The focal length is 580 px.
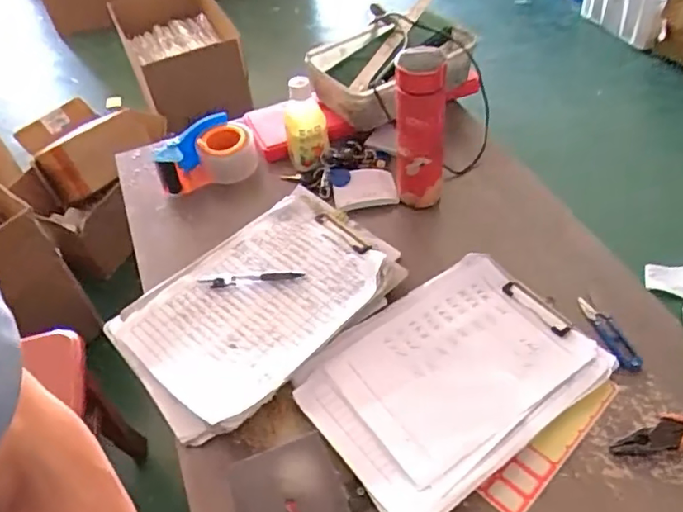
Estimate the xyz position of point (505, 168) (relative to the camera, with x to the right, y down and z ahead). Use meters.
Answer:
(0.245, -0.131, 0.861)

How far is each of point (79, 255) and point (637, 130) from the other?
5.517 feet

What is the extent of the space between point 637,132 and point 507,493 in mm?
1550

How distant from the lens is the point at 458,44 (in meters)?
0.90

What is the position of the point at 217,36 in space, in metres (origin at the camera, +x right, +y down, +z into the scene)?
(-0.401, -0.710, 1.871)

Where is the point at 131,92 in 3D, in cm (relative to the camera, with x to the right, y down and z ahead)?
(-91.2, -70.9, 251.2)

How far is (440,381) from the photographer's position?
2.123ft

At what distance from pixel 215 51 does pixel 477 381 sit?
1274 millimetres

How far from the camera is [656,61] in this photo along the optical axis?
1.79 metres

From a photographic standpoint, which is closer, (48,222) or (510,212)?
(510,212)

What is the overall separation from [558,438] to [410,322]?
0.665ft

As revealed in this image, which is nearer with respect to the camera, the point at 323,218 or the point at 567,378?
the point at 567,378

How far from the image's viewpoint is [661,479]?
22.22 inches

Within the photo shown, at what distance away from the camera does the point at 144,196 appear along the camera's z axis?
0.91m

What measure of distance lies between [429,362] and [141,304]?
1.201ft

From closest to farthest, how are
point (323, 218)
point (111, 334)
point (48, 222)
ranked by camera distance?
point (111, 334), point (323, 218), point (48, 222)

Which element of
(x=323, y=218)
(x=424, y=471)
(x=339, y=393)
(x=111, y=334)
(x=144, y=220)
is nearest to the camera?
(x=424, y=471)

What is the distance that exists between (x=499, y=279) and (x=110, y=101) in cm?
190.2

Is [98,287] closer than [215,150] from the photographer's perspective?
No

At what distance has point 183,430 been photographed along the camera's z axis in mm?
636

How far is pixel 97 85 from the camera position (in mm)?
2434

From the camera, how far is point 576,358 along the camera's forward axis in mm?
641

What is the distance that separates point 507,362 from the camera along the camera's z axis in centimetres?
65.3
